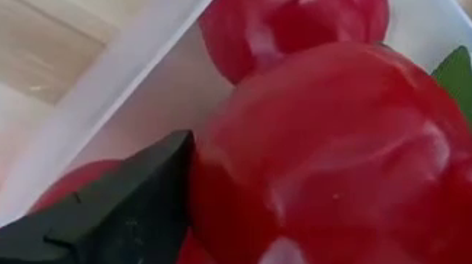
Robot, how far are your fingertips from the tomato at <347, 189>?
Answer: About 3.1 cm straight-line.
